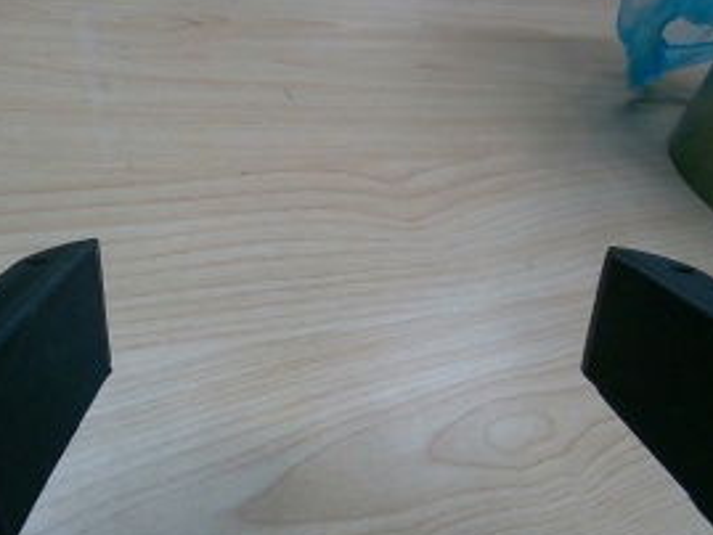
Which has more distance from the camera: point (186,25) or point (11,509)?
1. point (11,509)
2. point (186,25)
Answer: 2.
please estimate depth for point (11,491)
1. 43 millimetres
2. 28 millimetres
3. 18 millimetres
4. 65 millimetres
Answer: 4.
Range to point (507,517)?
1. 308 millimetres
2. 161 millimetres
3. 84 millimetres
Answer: 2.
